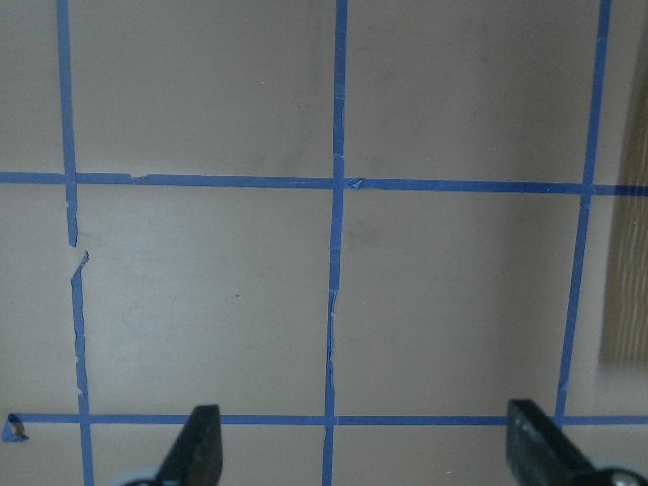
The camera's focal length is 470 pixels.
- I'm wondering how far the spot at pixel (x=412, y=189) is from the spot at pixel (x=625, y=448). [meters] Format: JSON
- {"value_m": 0.365}
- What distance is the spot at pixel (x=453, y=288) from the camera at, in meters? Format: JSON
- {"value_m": 0.463}
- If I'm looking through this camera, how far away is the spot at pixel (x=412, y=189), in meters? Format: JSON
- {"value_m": 0.444}
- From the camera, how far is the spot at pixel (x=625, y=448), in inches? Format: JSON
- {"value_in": 19.7}
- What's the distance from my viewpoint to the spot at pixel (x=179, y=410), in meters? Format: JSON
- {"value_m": 0.475}
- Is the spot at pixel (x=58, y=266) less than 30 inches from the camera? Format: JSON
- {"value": true}
